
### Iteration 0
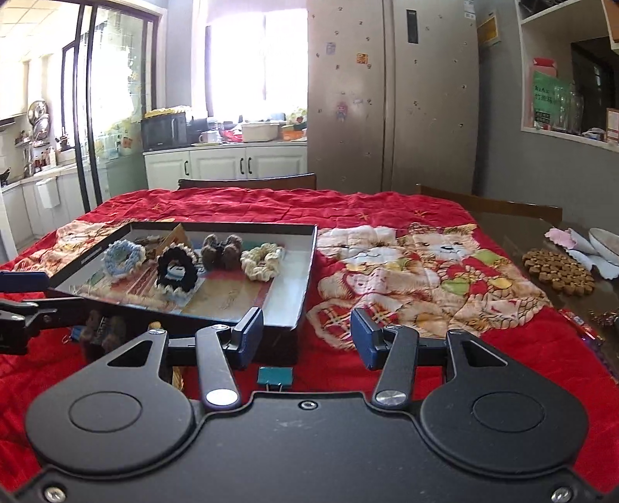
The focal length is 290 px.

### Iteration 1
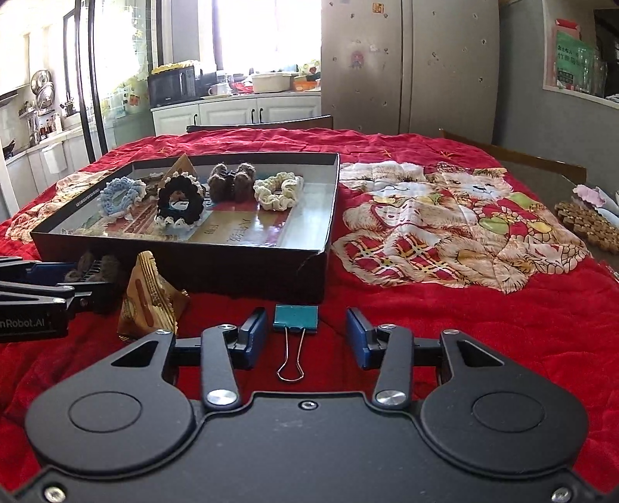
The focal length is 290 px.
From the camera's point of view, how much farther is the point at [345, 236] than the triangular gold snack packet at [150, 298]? ~10.8cm
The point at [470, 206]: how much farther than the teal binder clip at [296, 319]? ~14.0cm
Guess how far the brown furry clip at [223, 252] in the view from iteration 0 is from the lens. ~35.6cm
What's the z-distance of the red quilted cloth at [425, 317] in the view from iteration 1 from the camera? ~16.9cm
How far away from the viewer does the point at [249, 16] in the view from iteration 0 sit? ~183.4cm
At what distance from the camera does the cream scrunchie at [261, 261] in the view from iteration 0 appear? ~36.4cm
